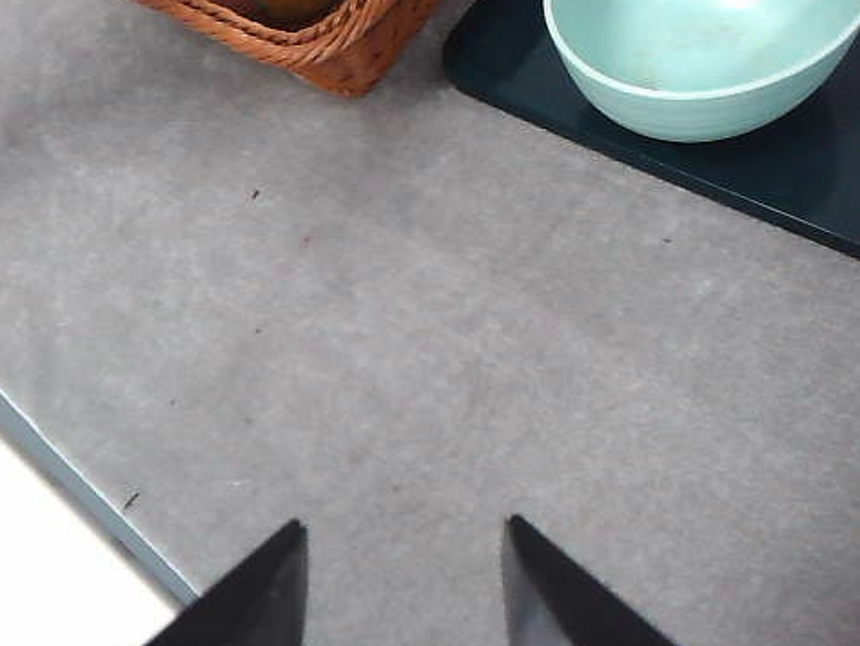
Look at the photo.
Q: how far are the fingertips from the bowl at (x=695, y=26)? Measure in centimeters. Format: JSON
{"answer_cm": 32.2}
does the tray at (x=855, y=171) fall within 20 cm of gripper tips
Format: JSON
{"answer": false}
